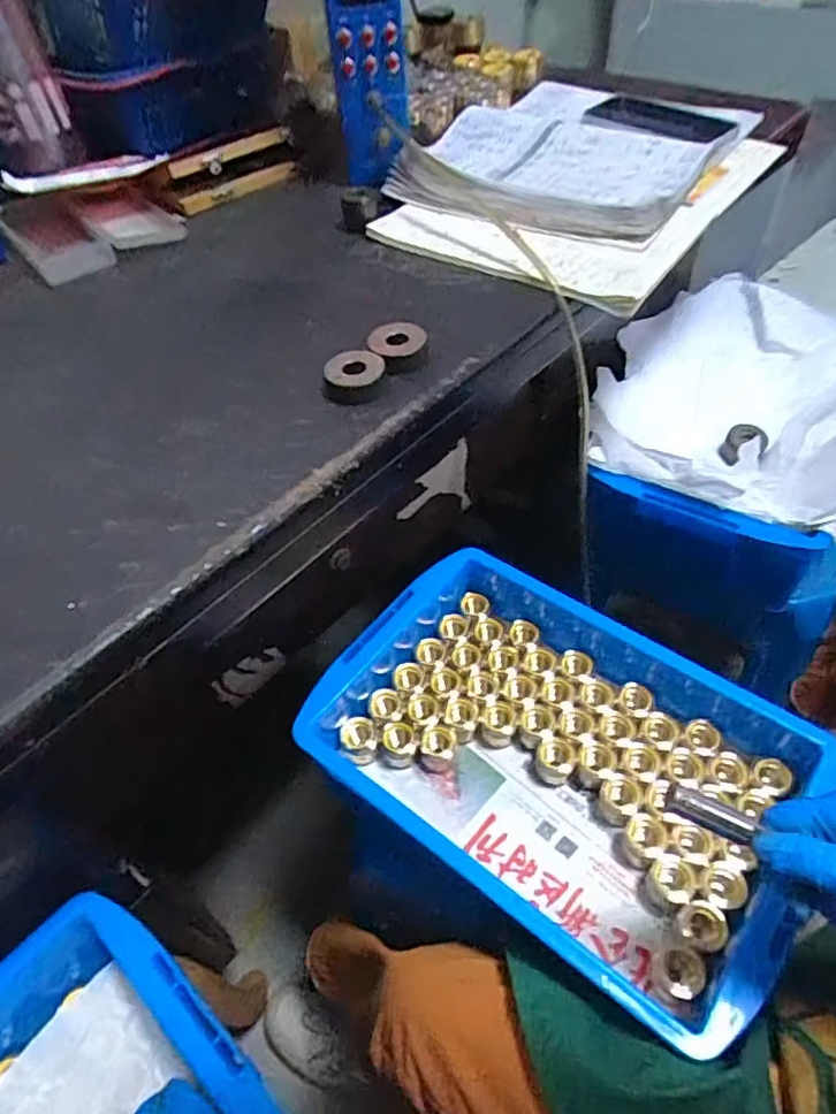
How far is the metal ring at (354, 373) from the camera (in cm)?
44.7
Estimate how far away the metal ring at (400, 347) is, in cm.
46.3
